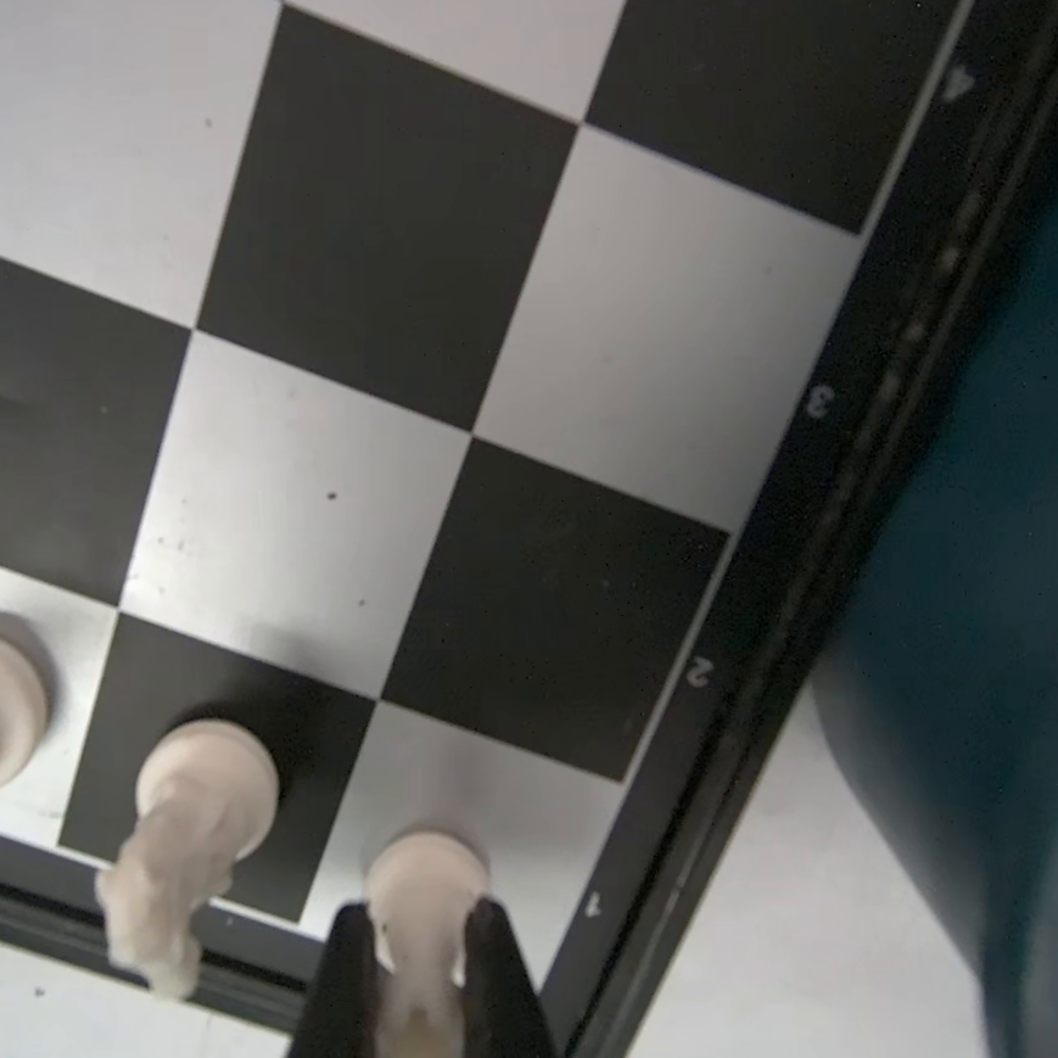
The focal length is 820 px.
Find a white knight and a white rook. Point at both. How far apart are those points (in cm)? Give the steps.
White knight: pixel (208, 791), depth ≈ 10.0 cm
White rook: pixel (427, 873), depth ≈ 10.7 cm
Difference in the image plane ≈ 3.0 cm
Depth difference = 10.7 - 10.0 = 0.7 cm
Distance = √(difference in the image plane² + depth difference²) = √(3.0² + 0.7²) = 3.1 cm
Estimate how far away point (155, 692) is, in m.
0.108
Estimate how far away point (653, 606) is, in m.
0.105
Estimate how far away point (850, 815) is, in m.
0.134
